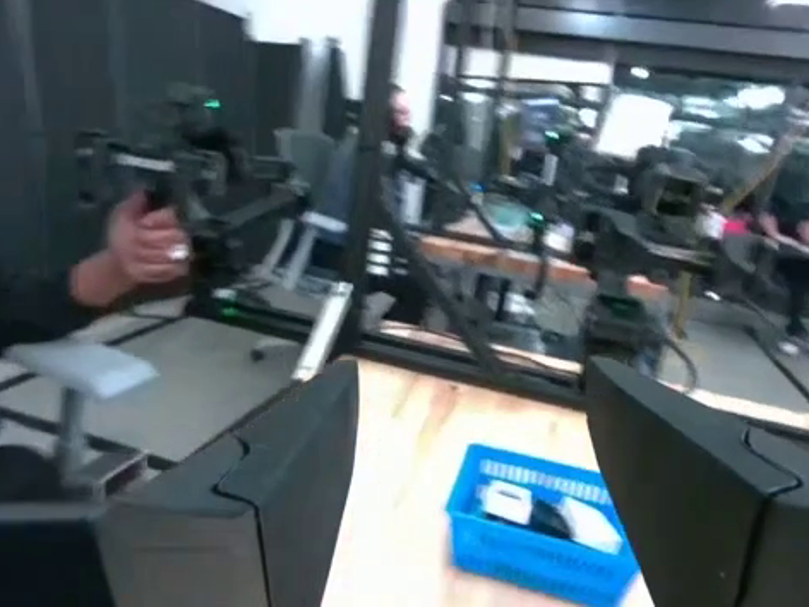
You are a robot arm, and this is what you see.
Straight-line range from the fingertips to the blue tray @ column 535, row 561: 36.0 cm.
